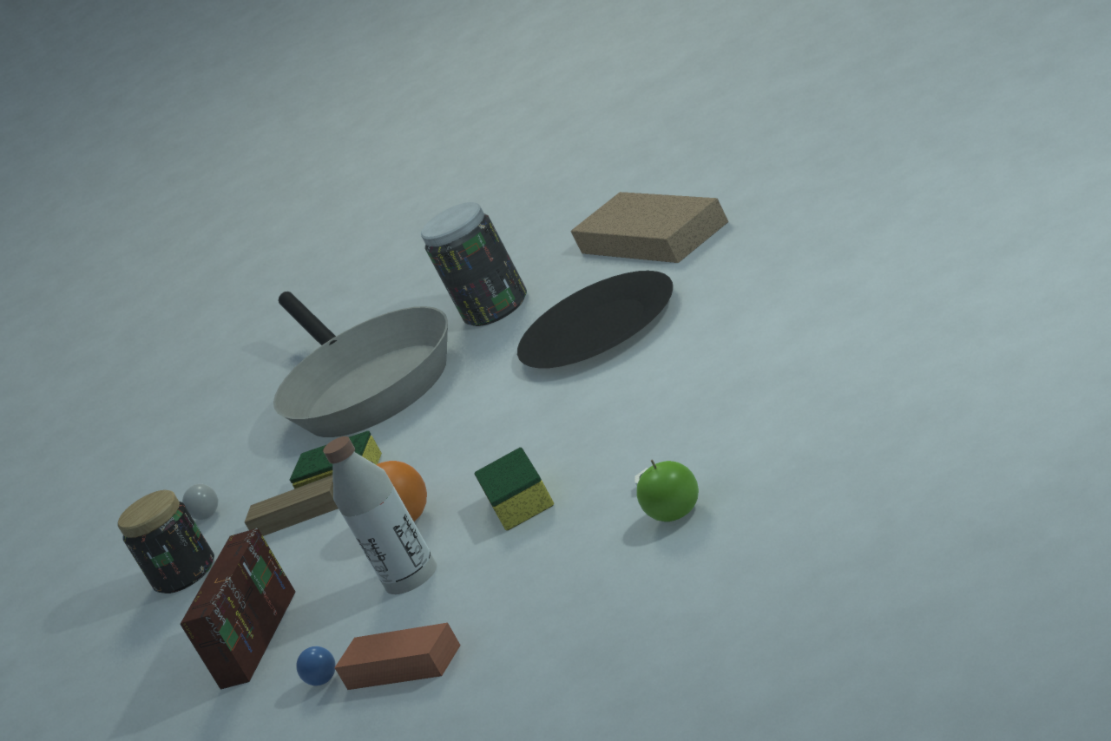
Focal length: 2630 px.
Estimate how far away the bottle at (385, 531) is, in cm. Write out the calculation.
Actual size ~ 18.1 cm
Edges: (333, 440), (417, 587)
Size in the image = sqrt((417 - 333)**2 + (587 - 440)**2) = 169 px
Distance from the camera = focal length * actual size / size in the image = 2630 * 18.1 / 169 = 281.7 cm
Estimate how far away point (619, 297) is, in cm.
315.1
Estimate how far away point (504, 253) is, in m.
3.262
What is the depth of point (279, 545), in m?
2.995
